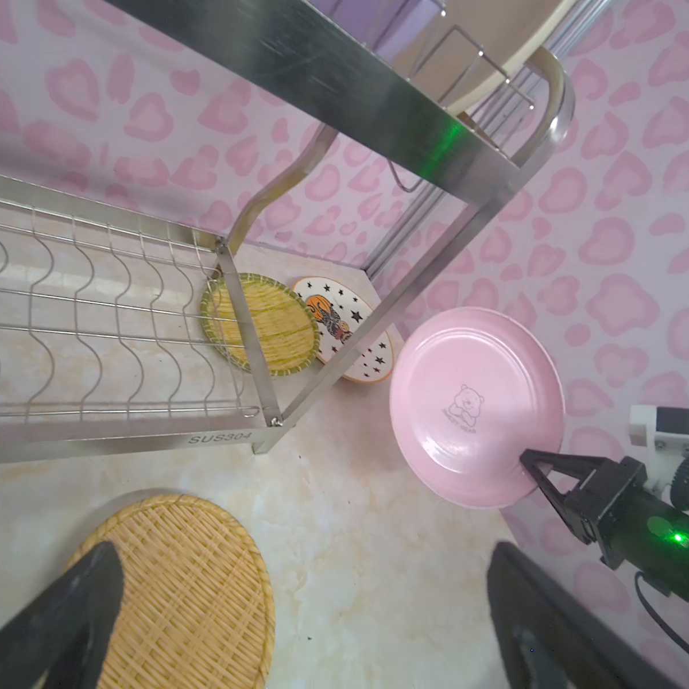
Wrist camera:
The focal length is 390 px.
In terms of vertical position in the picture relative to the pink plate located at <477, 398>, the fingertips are further down.
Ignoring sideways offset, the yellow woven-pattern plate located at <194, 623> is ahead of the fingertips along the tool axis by 124 mm.
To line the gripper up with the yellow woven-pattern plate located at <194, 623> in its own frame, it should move 89 mm left and 248 mm down.
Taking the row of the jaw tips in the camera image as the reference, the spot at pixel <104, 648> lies below it.
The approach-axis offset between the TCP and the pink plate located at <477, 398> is 307 mm.
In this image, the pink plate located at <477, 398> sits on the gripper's right.
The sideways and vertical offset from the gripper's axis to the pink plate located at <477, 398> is 202 mm right and 164 mm down.
